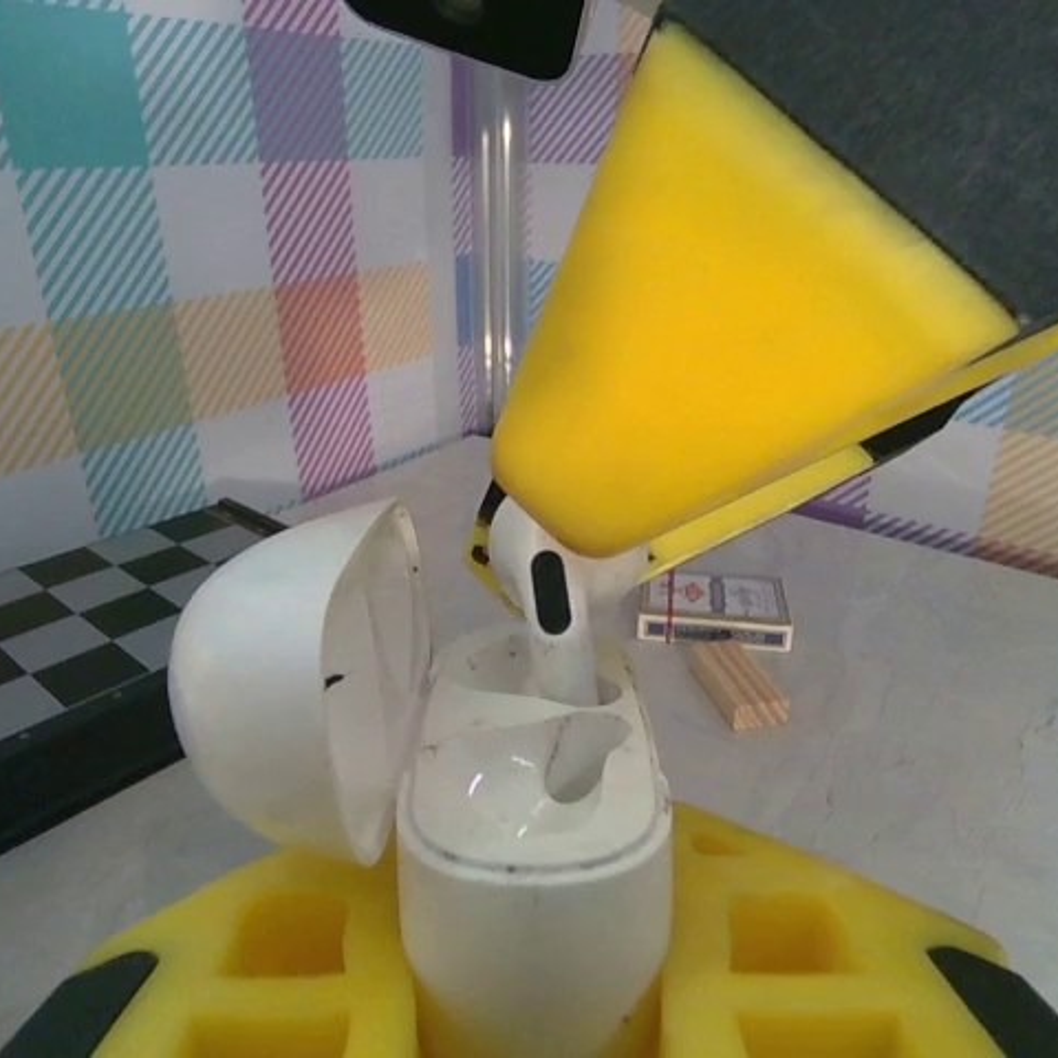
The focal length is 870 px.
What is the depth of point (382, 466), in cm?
81.3
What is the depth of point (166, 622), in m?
0.445
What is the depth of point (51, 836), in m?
0.365
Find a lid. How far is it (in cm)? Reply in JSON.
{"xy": [296, 671], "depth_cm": 5.9}
